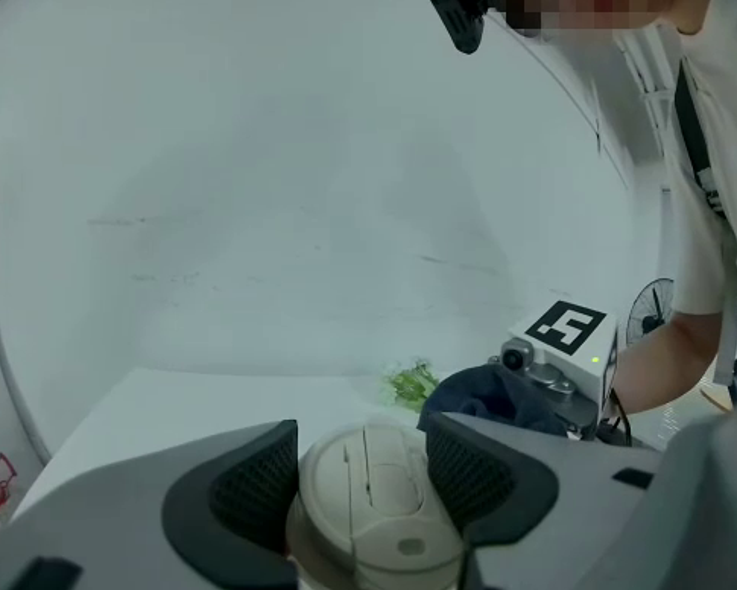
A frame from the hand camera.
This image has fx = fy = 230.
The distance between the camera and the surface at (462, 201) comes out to 59.4 centimetres.
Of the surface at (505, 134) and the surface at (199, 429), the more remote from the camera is the surface at (505, 134).
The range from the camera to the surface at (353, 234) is 50.5 centimetres.
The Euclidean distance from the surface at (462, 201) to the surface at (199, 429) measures 77.5 centimetres.
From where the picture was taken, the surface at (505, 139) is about 62.3 centimetres away.
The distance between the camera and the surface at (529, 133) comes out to 66.8 centimetres.
